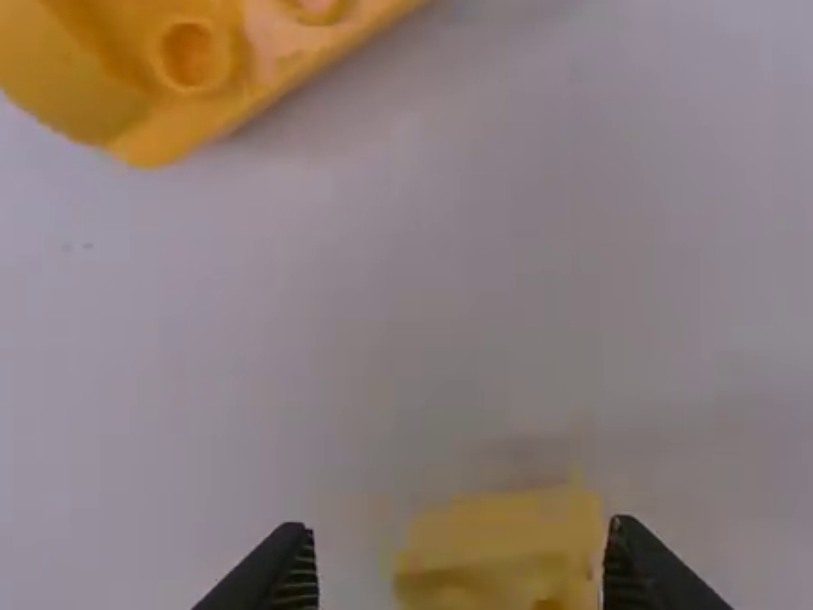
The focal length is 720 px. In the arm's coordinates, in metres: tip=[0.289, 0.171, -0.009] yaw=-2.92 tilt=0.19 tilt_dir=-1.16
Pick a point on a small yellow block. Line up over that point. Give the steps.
Small yellow block: at (497, 588)
Going straight down, the gripper lands at: (464, 458)
Gap right in the image: about 0.006 m
Gap up in the image: about -0.011 m
Image right, in the arm's axes = (cos(yaw), sin(yaw)) = (cos(-2.92), sin(-2.92)) = (-0.976, -0.220)
Image up, in the arm's axes = (-sin(yaw), cos(yaw)) = (0.220, -0.976)
Move = gap right * image right + gap up * image up = 0.006 * (-0.976, -0.220) + (-0.011) * (0.220, -0.976) = (-0.008, 0.009) m
Goal = tip + move = (0.289, 0.171) + (-0.008, 0.009) = (0.281, 0.180) m
Distance to move = sqrt((-0.008)^2 + 0.009^2) = 0.012 m
Already lined up (within 0.02 m)? 0.012 < 0.02, so yes
